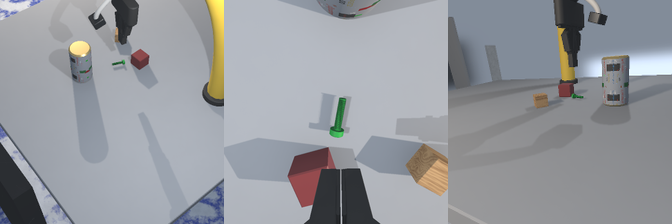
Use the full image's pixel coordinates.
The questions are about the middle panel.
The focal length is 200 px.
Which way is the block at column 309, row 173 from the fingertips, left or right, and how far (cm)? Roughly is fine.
Maybe 3 cm to the left.
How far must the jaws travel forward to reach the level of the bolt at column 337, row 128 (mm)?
The bolt at column 337, row 128 is 88 mm ahead.
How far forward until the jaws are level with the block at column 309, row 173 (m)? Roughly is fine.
I'd say 0.06 m.
